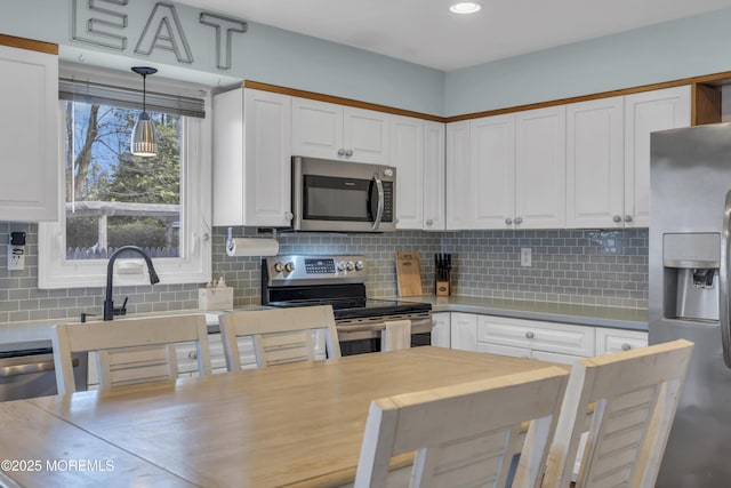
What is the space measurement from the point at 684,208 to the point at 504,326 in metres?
1.32

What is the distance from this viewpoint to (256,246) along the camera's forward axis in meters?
4.15

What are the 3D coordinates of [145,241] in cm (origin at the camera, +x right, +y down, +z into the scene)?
(-118, -1, 396)

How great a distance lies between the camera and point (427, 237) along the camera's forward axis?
5.38 meters

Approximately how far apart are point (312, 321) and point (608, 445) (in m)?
1.32

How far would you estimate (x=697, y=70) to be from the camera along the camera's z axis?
3.79m

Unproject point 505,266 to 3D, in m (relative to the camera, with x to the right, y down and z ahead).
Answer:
(0.96, 0.16, 5.06)

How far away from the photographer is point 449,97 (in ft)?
16.5

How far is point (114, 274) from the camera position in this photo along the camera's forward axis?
12.3 feet

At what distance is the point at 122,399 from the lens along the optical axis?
6.03ft

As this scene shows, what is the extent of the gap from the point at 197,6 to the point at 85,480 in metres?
2.91

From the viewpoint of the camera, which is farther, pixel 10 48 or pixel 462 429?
pixel 10 48

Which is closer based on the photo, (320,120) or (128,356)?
(128,356)

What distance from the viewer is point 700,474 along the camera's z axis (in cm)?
320

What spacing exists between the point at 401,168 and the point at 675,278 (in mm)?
1903

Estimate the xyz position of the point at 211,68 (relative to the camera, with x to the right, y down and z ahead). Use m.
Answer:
(-0.79, -0.90, 3.79)

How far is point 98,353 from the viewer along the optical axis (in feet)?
6.92

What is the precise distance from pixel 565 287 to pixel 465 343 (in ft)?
2.58

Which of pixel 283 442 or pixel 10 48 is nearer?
pixel 283 442

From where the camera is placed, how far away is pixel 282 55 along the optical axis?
161 inches

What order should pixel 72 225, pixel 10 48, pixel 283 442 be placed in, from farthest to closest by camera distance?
pixel 72 225 > pixel 10 48 > pixel 283 442

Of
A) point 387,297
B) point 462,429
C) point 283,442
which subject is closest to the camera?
point 462,429

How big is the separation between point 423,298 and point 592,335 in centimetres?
134
